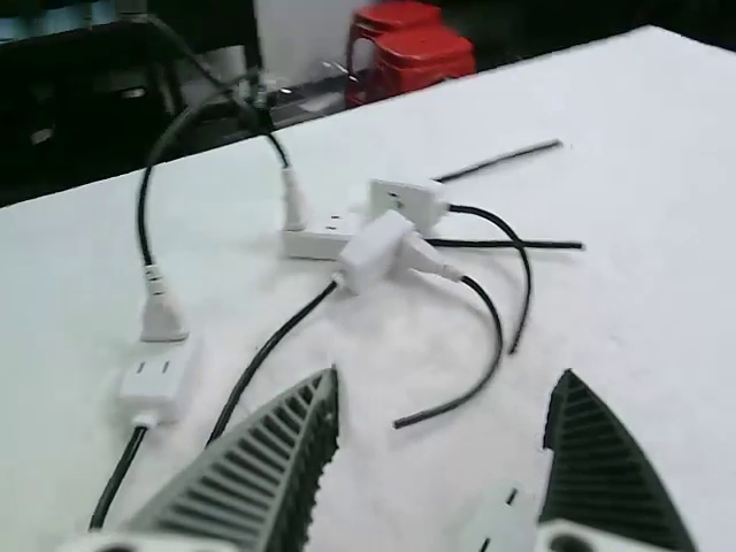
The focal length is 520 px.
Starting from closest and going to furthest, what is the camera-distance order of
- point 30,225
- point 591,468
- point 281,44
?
point 591,468, point 30,225, point 281,44

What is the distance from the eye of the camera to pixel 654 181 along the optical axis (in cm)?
38.4

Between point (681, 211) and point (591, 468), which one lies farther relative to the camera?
point (681, 211)

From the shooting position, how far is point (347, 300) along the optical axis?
1.027ft

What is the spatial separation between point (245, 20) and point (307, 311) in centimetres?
107.5

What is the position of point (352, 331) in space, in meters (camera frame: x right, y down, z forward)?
(-0.003, 0.035, 0.297)

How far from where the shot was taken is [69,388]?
278mm

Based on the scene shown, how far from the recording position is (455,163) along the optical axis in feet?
1.33

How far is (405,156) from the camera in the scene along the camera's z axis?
415mm

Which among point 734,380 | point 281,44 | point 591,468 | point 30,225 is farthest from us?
point 281,44

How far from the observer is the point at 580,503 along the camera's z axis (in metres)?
0.09

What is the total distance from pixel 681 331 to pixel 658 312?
0.053 ft

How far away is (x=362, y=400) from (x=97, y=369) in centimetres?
14.6

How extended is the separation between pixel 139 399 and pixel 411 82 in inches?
57.89

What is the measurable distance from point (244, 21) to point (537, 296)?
3.616 ft

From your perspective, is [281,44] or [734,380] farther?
[281,44]

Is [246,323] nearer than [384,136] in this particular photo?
Yes

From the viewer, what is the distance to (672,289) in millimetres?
313

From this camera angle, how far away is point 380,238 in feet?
1.02

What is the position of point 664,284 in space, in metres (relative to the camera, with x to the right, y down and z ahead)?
(0.184, 0.008, 0.315)

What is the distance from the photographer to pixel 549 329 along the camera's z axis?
297 millimetres

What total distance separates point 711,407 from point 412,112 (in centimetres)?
31.7

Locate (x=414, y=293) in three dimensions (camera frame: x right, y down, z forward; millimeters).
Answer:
(35, 14, 315)
